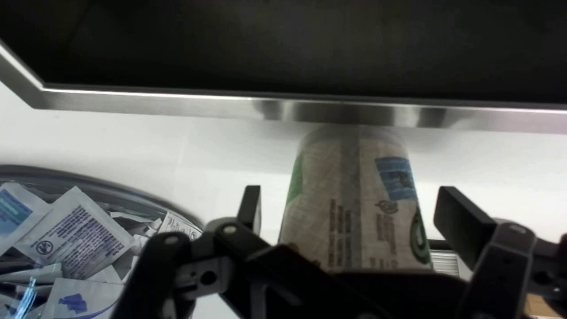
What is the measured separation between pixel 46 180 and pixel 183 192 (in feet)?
0.315

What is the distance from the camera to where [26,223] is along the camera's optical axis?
22.0 cm

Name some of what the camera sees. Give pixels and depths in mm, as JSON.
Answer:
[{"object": "steel-rimmed cutout", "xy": [155, 105], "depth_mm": 152}]

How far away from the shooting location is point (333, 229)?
12.3 cm

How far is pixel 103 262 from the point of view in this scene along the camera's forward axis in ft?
0.762

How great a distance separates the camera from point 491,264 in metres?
0.090

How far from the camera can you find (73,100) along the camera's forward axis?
0.155 m

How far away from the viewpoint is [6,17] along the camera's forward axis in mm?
122

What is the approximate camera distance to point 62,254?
0.725ft

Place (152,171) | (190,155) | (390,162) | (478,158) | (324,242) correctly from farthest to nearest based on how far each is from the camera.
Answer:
(152,171) → (190,155) → (478,158) → (390,162) → (324,242)

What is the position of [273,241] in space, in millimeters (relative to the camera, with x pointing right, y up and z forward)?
(-13, -90, 359)

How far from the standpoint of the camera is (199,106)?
150 millimetres

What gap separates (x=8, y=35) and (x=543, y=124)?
223 mm

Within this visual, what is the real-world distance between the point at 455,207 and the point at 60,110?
0.197m

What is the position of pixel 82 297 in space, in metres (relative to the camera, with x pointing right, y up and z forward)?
(-0.134, -0.090, 0.214)

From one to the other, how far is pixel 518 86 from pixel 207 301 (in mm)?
444

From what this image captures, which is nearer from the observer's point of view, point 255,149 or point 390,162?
point 390,162

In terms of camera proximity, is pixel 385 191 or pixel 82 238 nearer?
pixel 385 191
